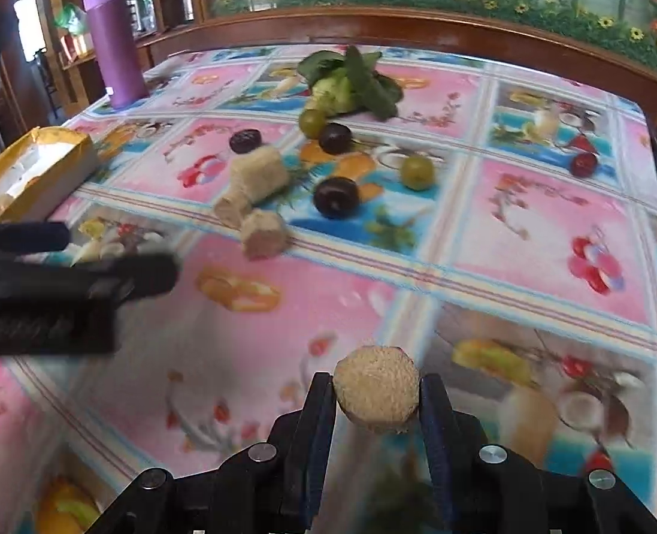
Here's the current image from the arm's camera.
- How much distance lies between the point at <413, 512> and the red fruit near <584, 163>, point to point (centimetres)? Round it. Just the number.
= 27
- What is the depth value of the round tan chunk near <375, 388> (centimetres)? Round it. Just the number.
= 11
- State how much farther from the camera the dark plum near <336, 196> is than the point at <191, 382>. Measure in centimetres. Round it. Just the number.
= 5
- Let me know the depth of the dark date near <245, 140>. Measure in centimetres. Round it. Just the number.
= 28
